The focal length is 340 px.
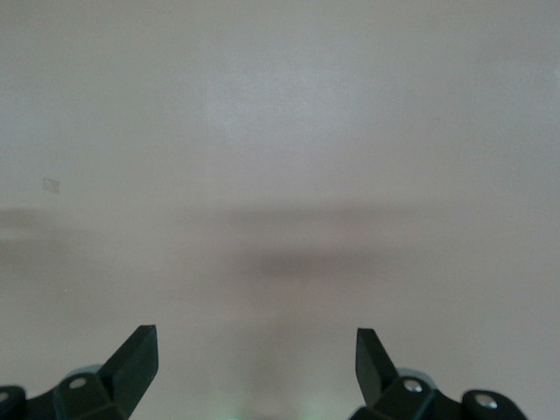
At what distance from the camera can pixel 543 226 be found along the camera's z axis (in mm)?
562

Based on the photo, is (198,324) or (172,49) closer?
(172,49)

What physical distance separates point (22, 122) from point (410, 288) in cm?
71.8

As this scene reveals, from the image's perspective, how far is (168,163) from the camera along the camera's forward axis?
0.564 metres

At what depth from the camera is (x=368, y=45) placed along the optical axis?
517mm

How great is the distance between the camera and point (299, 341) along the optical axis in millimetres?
620

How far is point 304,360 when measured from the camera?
628 millimetres

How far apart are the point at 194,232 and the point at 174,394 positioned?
1.085ft

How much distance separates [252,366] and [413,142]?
1.613 feet

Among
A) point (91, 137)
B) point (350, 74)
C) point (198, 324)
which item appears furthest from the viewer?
point (198, 324)

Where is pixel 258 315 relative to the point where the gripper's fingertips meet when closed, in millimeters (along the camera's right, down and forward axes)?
(-32, 129, 449)

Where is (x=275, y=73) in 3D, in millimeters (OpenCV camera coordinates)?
(-11, -217, 529)

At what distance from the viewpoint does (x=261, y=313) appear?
0.612m

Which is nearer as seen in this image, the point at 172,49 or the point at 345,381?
the point at 172,49

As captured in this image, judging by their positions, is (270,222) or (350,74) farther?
(270,222)

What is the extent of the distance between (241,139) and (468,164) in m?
0.371

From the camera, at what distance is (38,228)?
59.4 centimetres

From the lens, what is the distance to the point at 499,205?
558 mm

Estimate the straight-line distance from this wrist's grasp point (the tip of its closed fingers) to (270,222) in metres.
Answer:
0.416

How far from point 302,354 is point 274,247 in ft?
0.701

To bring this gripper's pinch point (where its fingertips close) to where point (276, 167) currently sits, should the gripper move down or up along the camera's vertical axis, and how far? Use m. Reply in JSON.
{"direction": "up", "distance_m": 0.132}

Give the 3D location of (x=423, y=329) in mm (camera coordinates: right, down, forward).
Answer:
(255, 213, 606)

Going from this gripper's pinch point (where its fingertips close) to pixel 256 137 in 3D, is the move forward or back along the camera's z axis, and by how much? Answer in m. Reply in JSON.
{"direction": "forward", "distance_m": 0.386}

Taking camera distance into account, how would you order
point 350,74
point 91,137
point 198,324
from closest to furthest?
point 350,74
point 91,137
point 198,324

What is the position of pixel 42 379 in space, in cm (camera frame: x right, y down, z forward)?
(-46.8, 32.8, 65.5)

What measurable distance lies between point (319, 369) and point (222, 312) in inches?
8.31

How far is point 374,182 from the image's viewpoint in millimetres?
558
